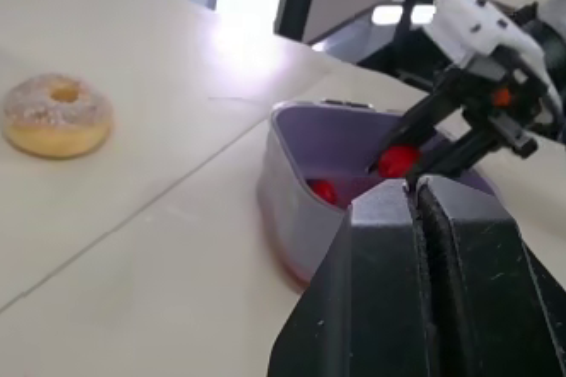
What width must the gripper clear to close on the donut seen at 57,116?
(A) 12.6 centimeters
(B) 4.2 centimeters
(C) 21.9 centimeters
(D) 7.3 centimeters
(D)
